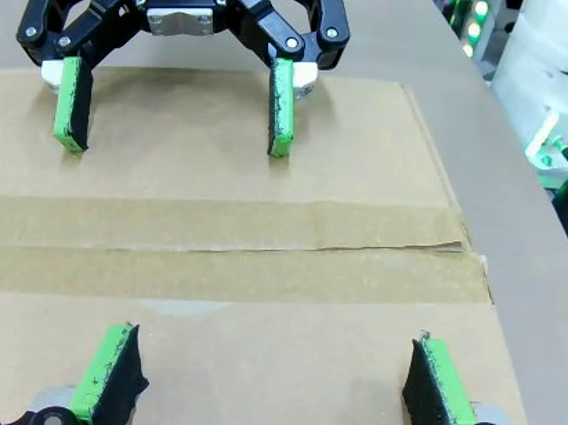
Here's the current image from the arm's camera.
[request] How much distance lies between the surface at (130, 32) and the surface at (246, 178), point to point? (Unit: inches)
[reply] 3.8
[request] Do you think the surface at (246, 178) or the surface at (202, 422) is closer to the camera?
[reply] surface at (202, 422)
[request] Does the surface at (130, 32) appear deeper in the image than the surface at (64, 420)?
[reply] Yep
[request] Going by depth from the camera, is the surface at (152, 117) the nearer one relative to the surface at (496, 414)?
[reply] Nope
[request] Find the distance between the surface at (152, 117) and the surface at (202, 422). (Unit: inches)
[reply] 5.9
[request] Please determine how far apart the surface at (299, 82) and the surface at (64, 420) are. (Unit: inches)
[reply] 6.5
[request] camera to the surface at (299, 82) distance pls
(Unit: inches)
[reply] 8.4
